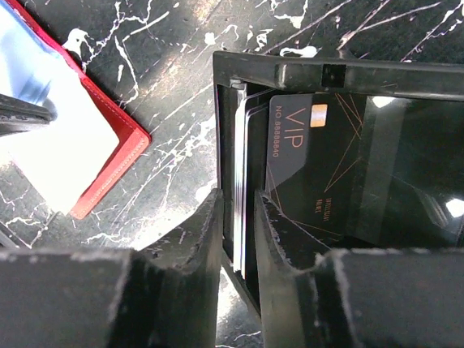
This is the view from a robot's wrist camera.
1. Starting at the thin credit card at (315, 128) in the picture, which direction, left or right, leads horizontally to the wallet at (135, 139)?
left
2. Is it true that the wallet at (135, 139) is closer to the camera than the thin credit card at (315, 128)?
no
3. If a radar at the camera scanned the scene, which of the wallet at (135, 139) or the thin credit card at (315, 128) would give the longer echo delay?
the wallet
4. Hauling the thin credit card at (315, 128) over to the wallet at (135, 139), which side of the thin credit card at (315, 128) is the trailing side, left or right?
right
